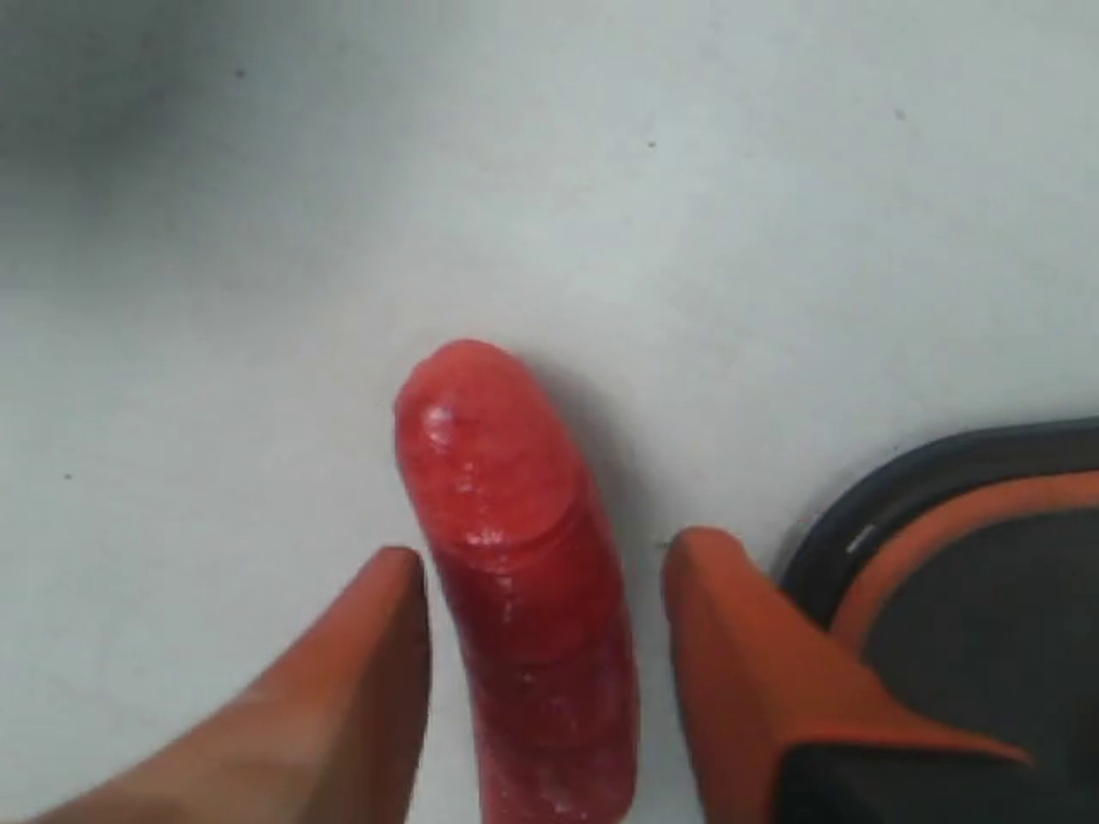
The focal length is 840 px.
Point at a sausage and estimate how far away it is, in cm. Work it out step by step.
Pixel: (490, 466)
Opposite edges: (449, 603), (619, 562)
Size in the image = √((619 - 449)² + (603 - 562)²) = 175 px
Actual size ≈ 2.7 cm
Distance from the camera = focal length × actual size / size in the image = 840 × 2.7 / 175 = 13.0 cm
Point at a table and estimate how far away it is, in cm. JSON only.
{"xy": [689, 208], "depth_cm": 14.3}
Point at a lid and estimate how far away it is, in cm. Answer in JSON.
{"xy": [979, 634], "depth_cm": 16.6}
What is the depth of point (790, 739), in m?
0.071
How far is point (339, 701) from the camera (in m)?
0.078
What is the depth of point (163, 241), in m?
0.137
